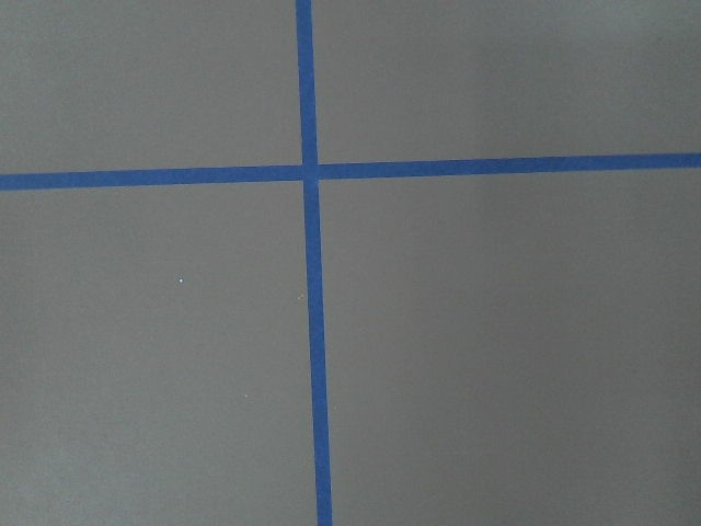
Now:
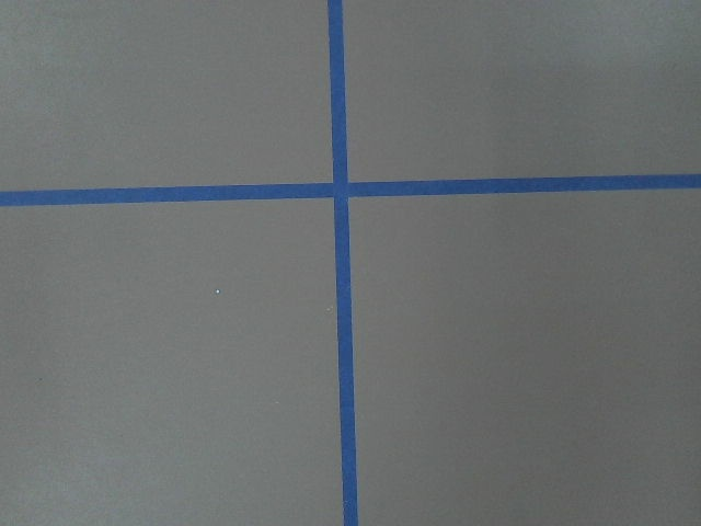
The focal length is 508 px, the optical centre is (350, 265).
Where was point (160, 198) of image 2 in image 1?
[117, 182]
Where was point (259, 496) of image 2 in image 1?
[229, 492]
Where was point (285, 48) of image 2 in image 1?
[248, 20]
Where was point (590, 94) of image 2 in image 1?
[572, 70]
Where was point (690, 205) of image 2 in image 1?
[674, 186]
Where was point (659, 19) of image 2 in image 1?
out of view
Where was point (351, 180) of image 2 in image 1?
[320, 161]
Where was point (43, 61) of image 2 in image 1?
out of view
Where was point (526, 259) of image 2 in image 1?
[504, 243]
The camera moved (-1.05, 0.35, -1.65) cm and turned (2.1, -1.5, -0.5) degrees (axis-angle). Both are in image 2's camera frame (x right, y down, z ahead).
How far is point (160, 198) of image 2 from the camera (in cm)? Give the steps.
In image 1: (117, 182)
Lens distortion: small
Corrected for the turn = (117, 182) rotated by (-2.1, 1.5, 0.5) degrees = (135, 200)
Shift in x = 135 - 160 = -25 px
Pixels from centre = 135 - 350 = -215 px
Depth = (focal length * move right - pixels from centre * move ahead) / shift = (508 * (-1.05) - (-215) * (-1.65)) / (-25) = (-533.4 - 354.75) / (-25) = -888.15 / (-25) = 35.5 cm
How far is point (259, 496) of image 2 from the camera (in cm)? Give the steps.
In image 1: (229, 492)
Lens distortion: small
Corrected for the turn = (229, 492) rotated by (-2.1, 1.5, 0.5) degrees = (239, 512)
Shift in x = 239 - 259 = -20 px
Pixels from centre = 239 - 350 = -111 px
Depth = (focal length * move right - pixels from centre * move ahead) / shift = (508 * (-1.05) - (-111) * (-1.65)) / (-20) = (-533.4 - 183.15) / (-20) = -716.55 / (-20) = 35.8 cm
